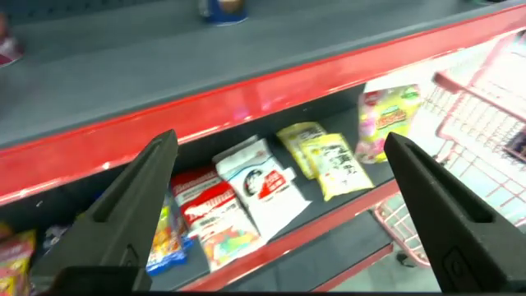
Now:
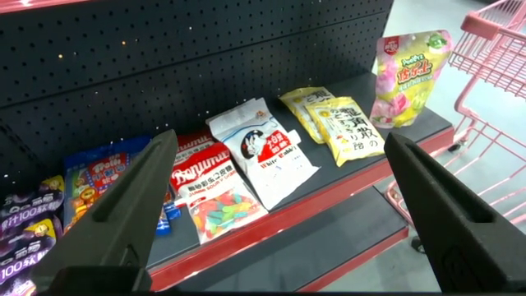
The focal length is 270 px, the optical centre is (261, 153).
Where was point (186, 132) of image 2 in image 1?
[194, 167]
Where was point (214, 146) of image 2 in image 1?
[221, 185]
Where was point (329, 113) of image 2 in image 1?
[319, 151]
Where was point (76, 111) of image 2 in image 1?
hidden
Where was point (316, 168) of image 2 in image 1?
[308, 203]
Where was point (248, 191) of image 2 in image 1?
[250, 225]
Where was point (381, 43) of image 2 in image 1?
[362, 97]
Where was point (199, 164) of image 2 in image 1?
[208, 201]
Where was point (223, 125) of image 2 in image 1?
[228, 164]
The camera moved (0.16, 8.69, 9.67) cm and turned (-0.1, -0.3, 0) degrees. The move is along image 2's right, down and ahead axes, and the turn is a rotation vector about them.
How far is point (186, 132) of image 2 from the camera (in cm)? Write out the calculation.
Same point in image 1: (194, 167)
Lens distortion: small
Without the rotation = (194, 167) rotated by (0.1, 0.3, 0) degrees = (196, 167)
Shift in y = 167 - 132 = 35 px
Pixels from centre = 167 - 153 = 14 px
Depth = (focal length · move down - pixels from centre · move ahead) / shift = (270 · 8.69 - 14 · 9.67) / 35 = (2346.3 - 135.38) / 35 = 2210.92 / 35 = 63.2 cm
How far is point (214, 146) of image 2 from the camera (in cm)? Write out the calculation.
Same point in image 1: (221, 185)
Lens distortion: small
Without the rotation = (221, 185) rotated by (0.1, 0.3, 0) degrees = (222, 184)
Shift in y = 184 - 146 = 38 px
Pixels from centre = 184 - 153 = 31 px
Depth = (focal length · move down - pixels from centre · move ahead) / shift = (270 · 8.69 - 31 · 9.67) / 38 = (2346.3 - 299.77) / 38 = 2046.53 / 38 = 53.9 cm
